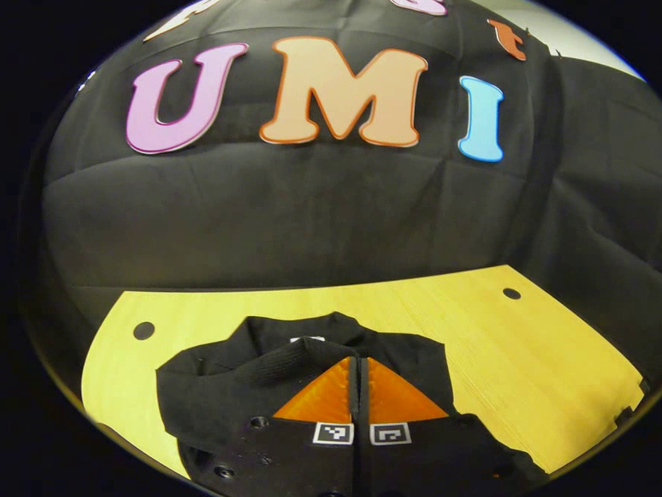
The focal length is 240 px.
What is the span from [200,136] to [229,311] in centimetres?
38.7

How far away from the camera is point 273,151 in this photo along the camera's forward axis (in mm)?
397

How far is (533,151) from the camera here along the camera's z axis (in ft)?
1.380

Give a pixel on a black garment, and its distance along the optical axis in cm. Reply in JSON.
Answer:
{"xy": [222, 382], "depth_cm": 23.6}

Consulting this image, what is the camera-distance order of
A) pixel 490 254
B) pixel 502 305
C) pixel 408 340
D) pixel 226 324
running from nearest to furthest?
pixel 408 340
pixel 226 324
pixel 502 305
pixel 490 254

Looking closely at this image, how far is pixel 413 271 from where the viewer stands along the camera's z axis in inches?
23.05

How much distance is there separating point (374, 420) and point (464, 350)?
0.331 meters

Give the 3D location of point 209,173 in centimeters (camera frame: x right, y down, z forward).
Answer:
(-24.2, -16.2, 39.4)

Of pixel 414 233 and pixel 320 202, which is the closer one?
pixel 320 202

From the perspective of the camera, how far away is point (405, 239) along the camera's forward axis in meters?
0.531

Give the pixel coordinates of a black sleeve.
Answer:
(288, 356)

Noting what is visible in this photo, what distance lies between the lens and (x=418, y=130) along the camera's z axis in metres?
0.409

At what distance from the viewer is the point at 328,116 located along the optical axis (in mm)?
377

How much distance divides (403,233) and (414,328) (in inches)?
9.94

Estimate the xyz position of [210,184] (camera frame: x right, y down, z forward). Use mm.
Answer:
(-241, -141, 403)

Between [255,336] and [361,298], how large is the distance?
231 mm

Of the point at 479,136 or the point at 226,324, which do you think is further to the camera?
the point at 479,136

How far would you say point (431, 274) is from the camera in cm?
60.3

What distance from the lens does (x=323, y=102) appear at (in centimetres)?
36.2

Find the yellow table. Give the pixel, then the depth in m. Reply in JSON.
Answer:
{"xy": [525, 352], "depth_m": 0.271}
